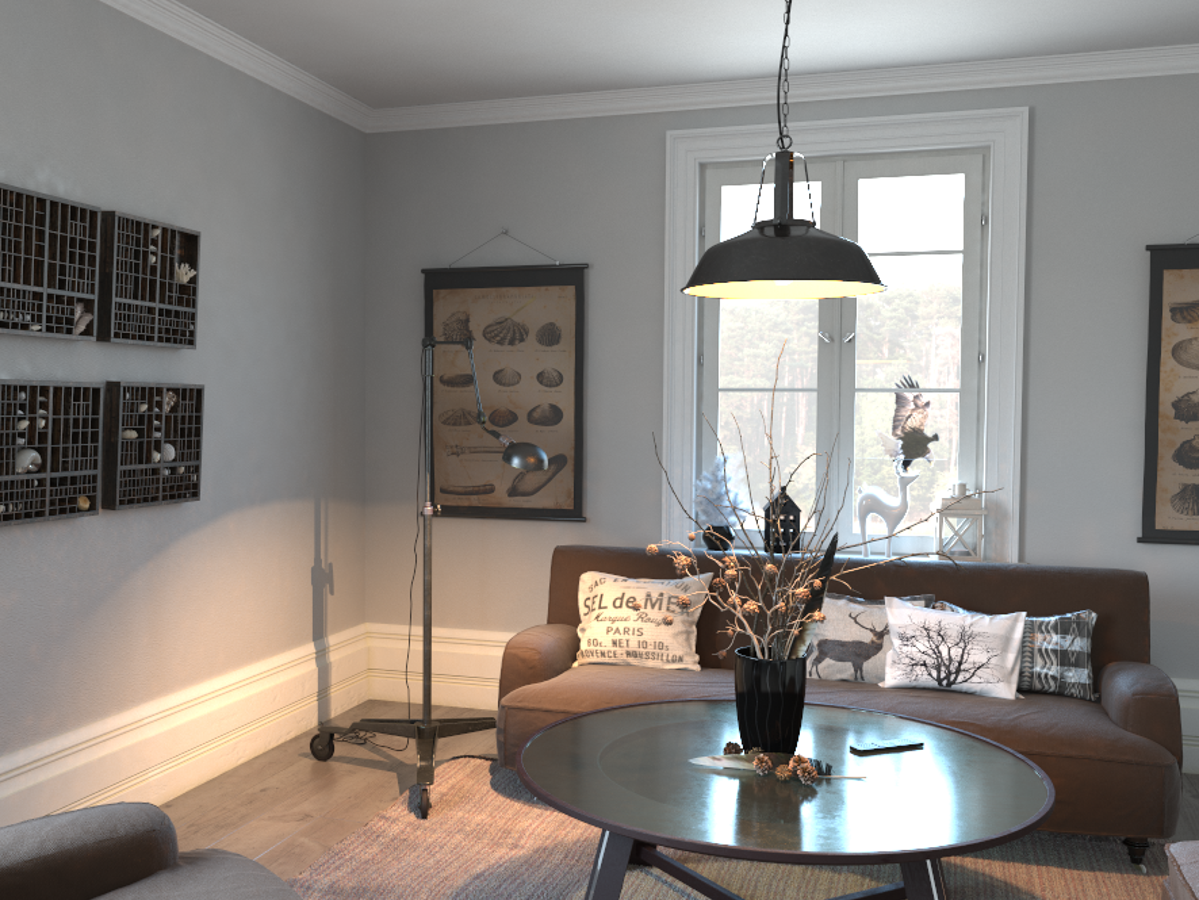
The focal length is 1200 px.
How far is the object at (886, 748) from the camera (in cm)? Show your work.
Edge pixels: (849, 751), (924, 747)
Actual size: about 19.7 cm
Size in pixels = sqrt((924 - 849)^2 + (751 - 747)^2) = 75 px
Distance from the camera = focal length * actual size / size in pixels = 1200 * 19.7 / 75 = 315.2 cm
